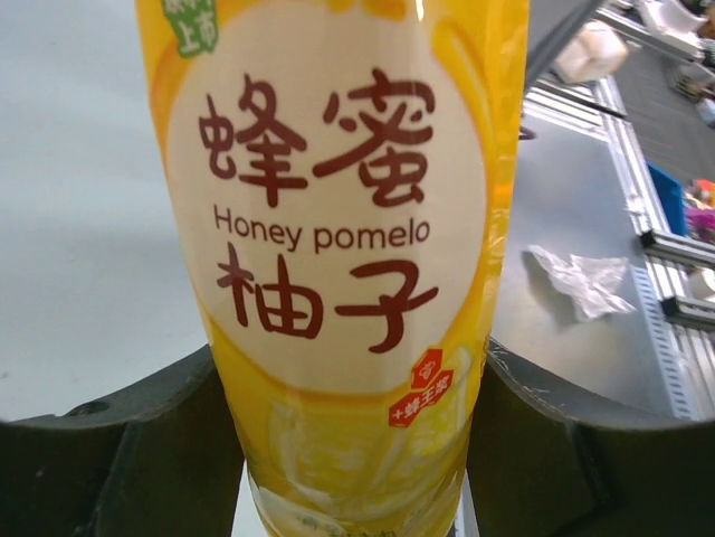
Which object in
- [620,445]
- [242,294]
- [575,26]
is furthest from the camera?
[575,26]

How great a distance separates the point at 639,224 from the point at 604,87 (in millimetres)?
372

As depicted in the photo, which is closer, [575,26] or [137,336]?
[137,336]

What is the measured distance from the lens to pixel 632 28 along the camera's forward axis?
1.075 metres

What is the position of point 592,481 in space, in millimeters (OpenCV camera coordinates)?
(31, 28, 57)

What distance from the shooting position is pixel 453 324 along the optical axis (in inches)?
2.99

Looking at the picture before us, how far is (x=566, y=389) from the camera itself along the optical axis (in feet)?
0.274

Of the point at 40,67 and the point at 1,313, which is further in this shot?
the point at 40,67

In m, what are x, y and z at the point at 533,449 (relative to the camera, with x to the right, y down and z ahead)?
(0.029, 0.030, 0.074)

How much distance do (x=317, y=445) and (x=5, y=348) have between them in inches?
15.69

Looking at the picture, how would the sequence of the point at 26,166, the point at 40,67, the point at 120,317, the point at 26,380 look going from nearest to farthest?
the point at 26,380, the point at 120,317, the point at 26,166, the point at 40,67

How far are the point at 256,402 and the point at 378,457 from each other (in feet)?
0.086

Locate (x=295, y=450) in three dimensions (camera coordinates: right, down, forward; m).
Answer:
(-0.013, 0.036, 0.087)

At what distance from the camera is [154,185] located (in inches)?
18.55

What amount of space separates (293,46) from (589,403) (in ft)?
0.238

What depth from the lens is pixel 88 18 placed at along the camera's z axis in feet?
1.782

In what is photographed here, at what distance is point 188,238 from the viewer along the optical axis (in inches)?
3.00

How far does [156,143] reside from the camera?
19.46 inches

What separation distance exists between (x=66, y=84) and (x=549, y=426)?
60.6cm

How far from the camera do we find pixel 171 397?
0.264 feet

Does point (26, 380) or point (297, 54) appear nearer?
point (297, 54)

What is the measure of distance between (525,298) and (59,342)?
521mm

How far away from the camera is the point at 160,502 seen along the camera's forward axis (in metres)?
0.074
